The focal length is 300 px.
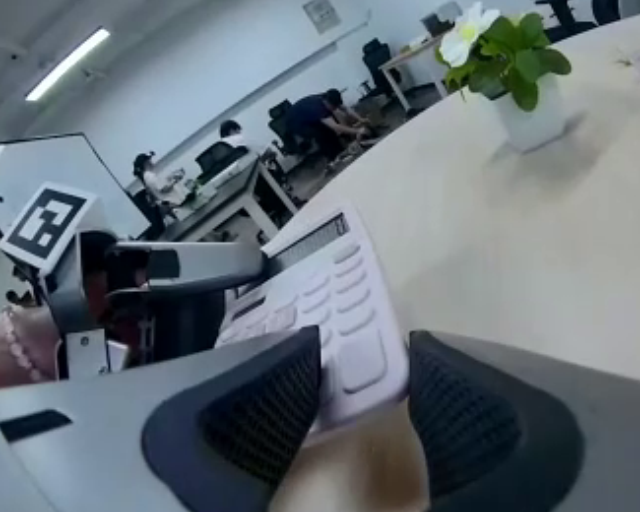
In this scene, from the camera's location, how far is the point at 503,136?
0.29 metres

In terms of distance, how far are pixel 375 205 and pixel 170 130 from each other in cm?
474.7

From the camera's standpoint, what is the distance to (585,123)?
0.657 ft

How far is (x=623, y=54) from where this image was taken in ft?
0.69

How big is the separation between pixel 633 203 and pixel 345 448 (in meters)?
0.24

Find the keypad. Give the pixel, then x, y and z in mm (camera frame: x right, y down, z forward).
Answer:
[329,302], at (5, 23, 152)

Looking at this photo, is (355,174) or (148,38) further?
(148,38)

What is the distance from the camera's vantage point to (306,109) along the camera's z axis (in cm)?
349.8

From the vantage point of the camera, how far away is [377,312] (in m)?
0.13

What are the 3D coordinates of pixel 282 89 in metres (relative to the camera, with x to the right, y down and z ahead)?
(-0.645, -2.534, 4.136)

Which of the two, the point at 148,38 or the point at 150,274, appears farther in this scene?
the point at 148,38

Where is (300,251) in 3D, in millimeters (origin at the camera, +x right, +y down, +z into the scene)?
(-13, -3, 205)

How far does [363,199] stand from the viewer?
1.361 feet

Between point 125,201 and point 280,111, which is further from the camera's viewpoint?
point 280,111

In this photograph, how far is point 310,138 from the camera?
146.40 inches

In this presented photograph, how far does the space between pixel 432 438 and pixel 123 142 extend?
5297 mm

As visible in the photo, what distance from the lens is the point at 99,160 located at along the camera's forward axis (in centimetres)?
204.4

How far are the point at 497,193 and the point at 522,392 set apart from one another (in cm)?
21.9
